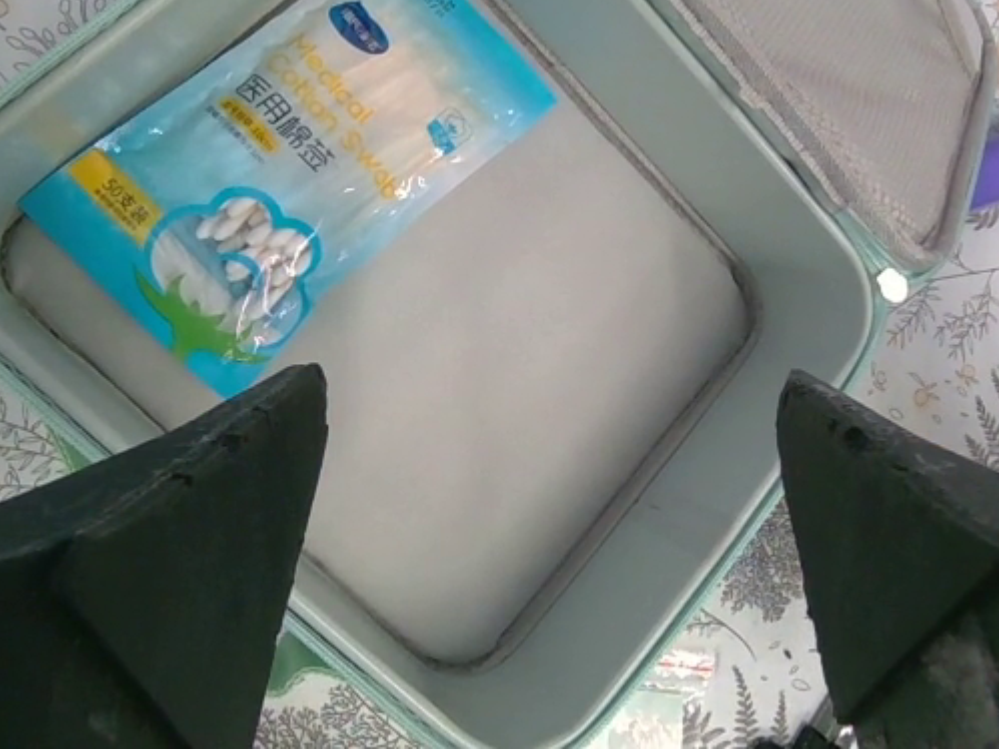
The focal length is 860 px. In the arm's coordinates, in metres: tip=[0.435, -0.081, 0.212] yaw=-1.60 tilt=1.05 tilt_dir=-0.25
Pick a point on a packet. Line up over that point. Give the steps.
Packet: pixel (225, 207)
Where the gripper would land: (370, 392)
Offset right in the image ≈ -0.055 m
Offset up in the image ≈ 0.062 m
Image right, in the arm's axes = (cos(yaw), sin(yaw)) = (cos(-1.60), sin(-1.60)) = (-0.029, -1.000)
Image up, in the arm's axes = (-sin(yaw), cos(yaw)) = (1.000, -0.029)
Move = offset right * image right + offset up * image up = -0.055 * (-0.029, -1.000) + 0.062 * (1.000, -0.029) = (0.064, 0.053) m
Goal = tip + move = (0.435, -0.081) + (0.064, 0.053) = (0.499, -0.028) m
Distance to move = sqrt(0.064^2 + 0.053^2) = 0.083 m
Lined up before the move (within 0.02 m)? 0.083 >= 0.02, so no
